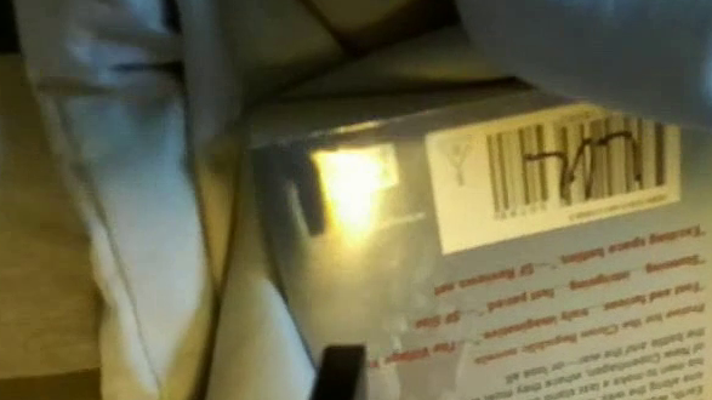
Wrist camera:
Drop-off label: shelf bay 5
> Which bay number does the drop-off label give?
Bay 5
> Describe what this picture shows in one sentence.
A close-up, upside-down view of the back cover of a book, with a barcode marked in black, red and dark printed text, a bright glare, and pale, folded-looking material beside it.
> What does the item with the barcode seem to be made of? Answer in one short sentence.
It seems to be made of paper or card with a glossy surface.
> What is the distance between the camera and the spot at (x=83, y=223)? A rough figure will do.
Maybe 190 millimeters.
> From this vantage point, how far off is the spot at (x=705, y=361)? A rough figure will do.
223 millimeters or so.
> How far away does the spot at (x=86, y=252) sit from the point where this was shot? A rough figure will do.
Roughly 194 millimeters from the viewpoint.
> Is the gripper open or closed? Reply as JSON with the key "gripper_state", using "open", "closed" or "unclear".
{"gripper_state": "unclear"}
